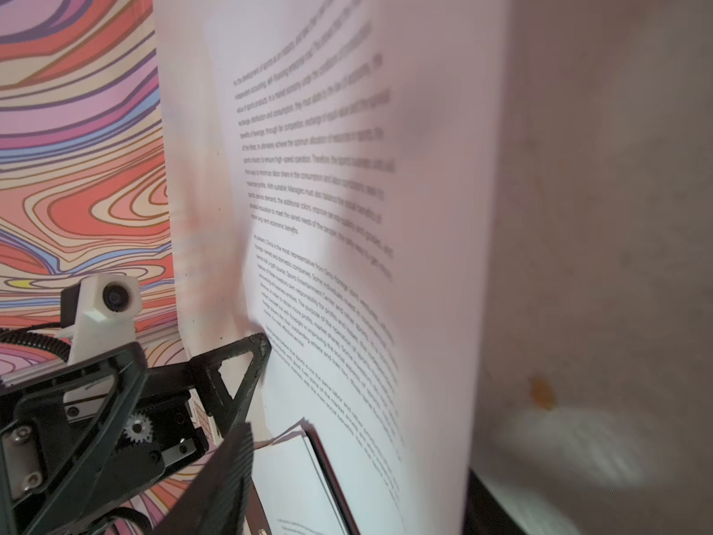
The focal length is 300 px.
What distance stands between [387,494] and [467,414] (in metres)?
0.07

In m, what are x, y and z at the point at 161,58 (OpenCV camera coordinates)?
(-0.191, -0.192, 0.276)

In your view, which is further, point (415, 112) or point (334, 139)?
point (334, 139)

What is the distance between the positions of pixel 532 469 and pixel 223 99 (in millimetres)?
218

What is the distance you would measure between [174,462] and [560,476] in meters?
0.24

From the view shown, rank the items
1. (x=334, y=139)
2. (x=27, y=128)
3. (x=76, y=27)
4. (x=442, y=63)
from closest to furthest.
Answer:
1. (x=442, y=63)
2. (x=334, y=139)
3. (x=76, y=27)
4. (x=27, y=128)

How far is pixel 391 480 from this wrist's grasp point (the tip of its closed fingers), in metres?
0.06

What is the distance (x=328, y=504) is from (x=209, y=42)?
280 millimetres

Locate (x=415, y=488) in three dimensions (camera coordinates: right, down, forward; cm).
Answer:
(2.2, 8.0, 11.9)

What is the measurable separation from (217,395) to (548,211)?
252mm

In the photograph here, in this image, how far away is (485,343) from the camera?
0.269ft

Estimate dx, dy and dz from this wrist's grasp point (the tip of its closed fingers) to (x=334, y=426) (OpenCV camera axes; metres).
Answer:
(-0.003, 0.032, 0.071)

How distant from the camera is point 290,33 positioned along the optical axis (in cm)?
11.2

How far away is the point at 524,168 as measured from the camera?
6.6 cm

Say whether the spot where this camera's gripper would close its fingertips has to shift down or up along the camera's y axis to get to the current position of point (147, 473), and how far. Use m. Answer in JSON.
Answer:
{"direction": "down", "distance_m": 0.069}

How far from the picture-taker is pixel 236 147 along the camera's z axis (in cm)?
17.9

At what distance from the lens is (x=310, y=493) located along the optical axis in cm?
21.5

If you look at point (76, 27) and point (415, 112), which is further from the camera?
point (76, 27)

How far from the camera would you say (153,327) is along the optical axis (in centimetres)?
78.0

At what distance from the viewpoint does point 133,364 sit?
0.429ft

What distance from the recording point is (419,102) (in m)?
0.08

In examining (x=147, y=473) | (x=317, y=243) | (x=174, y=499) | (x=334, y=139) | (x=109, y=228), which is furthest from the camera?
(x=174, y=499)

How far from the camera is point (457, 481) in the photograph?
0.07 m

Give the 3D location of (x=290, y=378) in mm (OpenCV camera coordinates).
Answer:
(-46, 71, 201)

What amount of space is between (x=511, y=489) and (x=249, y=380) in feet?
0.61

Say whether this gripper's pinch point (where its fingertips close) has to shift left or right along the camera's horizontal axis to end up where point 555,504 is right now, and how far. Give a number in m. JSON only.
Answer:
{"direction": "right", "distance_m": 0.059}
